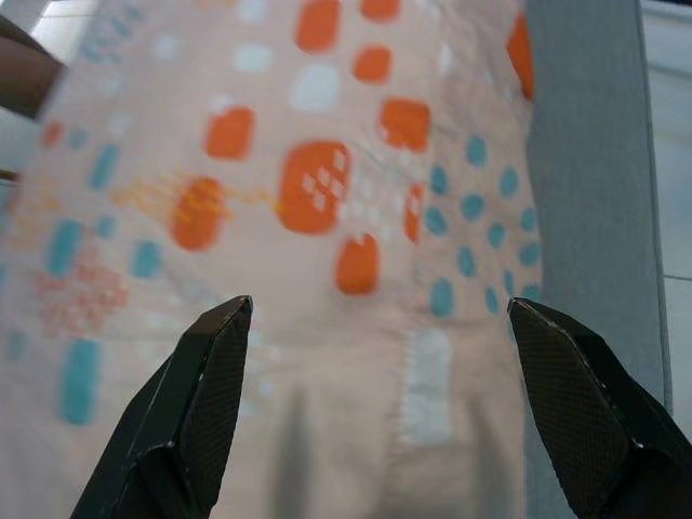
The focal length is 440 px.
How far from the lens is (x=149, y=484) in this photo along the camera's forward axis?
6.6 centimetres

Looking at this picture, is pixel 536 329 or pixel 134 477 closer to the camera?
pixel 134 477

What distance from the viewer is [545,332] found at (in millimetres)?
98

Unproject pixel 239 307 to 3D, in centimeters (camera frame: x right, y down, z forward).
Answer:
(-2.5, 1.2, 10.0)

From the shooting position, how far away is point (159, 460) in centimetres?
6.7

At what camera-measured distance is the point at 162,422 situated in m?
0.070

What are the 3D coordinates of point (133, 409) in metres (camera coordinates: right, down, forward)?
(-0.035, 0.025, 0.072)

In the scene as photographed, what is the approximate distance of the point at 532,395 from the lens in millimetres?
102

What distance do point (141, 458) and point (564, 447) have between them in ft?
0.254

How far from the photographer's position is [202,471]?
77mm

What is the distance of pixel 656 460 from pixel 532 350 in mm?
37

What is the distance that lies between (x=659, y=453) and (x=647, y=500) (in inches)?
0.41

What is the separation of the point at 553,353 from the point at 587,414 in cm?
1.6

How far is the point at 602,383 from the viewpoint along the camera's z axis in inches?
3.07

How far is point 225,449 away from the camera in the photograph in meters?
0.088
